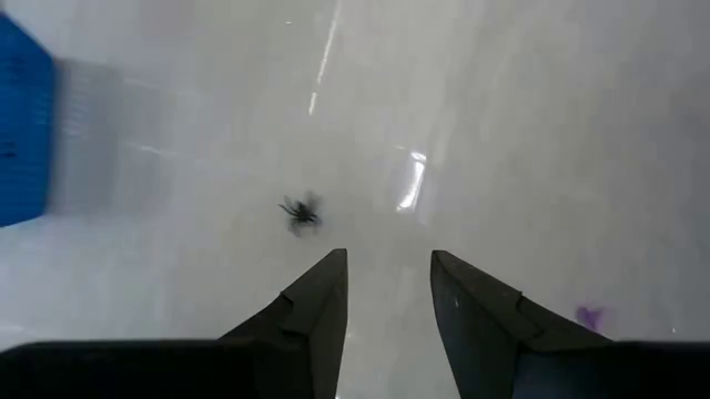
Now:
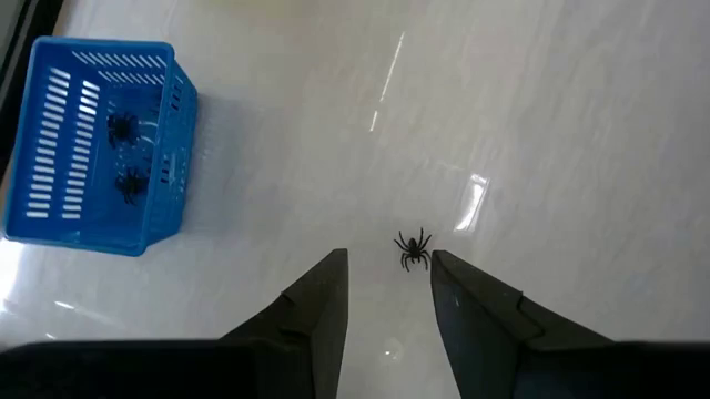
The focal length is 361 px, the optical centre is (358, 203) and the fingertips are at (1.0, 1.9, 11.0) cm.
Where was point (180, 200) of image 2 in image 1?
[42, 176]
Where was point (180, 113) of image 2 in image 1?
[31, 86]
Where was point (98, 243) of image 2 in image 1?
out of view
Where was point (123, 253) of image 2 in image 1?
out of view
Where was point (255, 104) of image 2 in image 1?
[128, 69]
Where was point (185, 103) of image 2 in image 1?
[38, 74]
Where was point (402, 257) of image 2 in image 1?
[290, 222]
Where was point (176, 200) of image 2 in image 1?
[37, 176]
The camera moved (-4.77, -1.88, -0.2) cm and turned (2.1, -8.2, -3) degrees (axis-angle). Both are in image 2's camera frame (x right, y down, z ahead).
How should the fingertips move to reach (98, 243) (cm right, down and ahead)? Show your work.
Match in image 1: out of view, so can't triangulate
Estimated depth ≈ 25.5 cm
Right of the camera ≈ -18.6 cm
Down from the camera ≈ 2.9 cm
From the fingertips = (right, down, depth) - fingertips = (-18.6, 2.9, 25.5) - (1.0, 1.9, 11.0) = (-19.6, 1.0, 14.5) cm
Between the fingers? no
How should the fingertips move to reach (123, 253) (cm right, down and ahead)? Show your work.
Match in image 1: out of view, so can't triangulate
Estimated depth ≈ 24.3 cm
Right of the camera ≈ -16.0 cm
Down from the camera ≈ 3.4 cm
From the fingertips = (right, down, depth) - fingertips = (-16.0, 3.4, 24.3) - (1.0, 1.9, 11.0) = (-17.0, 1.5, 13.3) cm
Between the fingers? no
